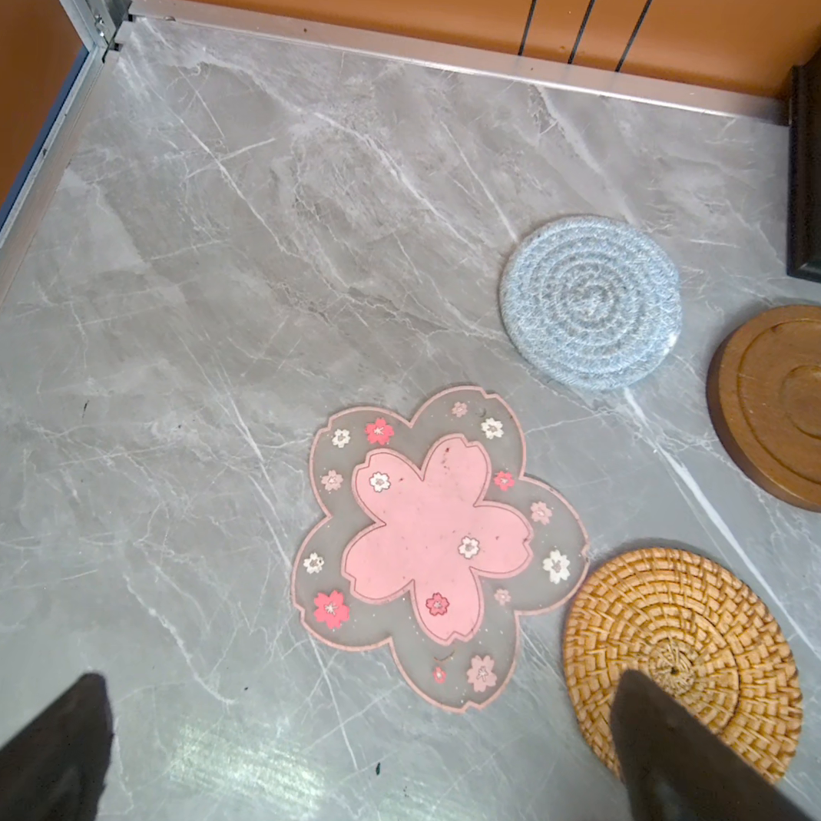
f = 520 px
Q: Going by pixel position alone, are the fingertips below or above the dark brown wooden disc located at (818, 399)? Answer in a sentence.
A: The fingertips appear below the dark brown wooden disc located at (818, 399) in the photo.
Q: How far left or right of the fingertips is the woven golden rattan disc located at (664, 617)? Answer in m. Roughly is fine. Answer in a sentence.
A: To line the gripper up with the woven golden rattan disc located at (664, 617), it needs to move 0.15 m to the right.
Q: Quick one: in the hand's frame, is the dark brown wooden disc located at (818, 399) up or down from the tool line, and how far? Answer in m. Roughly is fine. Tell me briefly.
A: Move the gripper 0.04 m down.
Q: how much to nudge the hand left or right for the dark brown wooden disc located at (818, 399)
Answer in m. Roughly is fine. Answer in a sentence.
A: In the left-right direction, the dark brown wooden disc located at (818, 399) is displaced from the claw by 0.26 m to the right.
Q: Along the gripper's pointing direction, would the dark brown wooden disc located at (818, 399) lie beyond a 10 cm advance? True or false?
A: true
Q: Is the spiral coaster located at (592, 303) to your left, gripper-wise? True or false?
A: false
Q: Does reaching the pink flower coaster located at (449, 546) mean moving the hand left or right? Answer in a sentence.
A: In this image, the pink flower coaster located at (449, 546) sits on the gripper's right.
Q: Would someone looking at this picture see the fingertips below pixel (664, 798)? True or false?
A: False.
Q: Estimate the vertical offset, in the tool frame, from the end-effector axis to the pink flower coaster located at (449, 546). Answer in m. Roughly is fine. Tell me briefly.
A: You'd move 0.09 m down.
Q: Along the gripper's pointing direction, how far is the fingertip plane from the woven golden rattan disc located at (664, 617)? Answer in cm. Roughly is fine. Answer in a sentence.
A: Only counting the approach direction, the woven golden rattan disc located at (664, 617) is forward of the fingertip plane by 12 cm.
